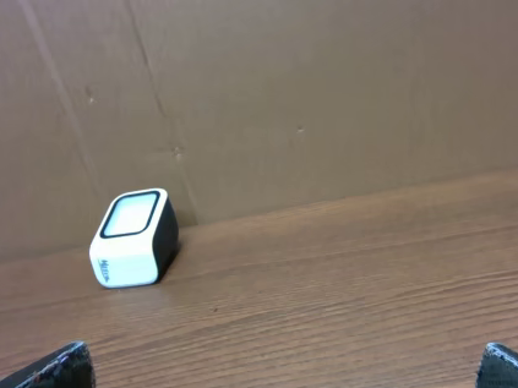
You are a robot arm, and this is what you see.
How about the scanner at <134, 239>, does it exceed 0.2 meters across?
no
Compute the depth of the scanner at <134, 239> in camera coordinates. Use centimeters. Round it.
Somewhere near 50 centimeters.
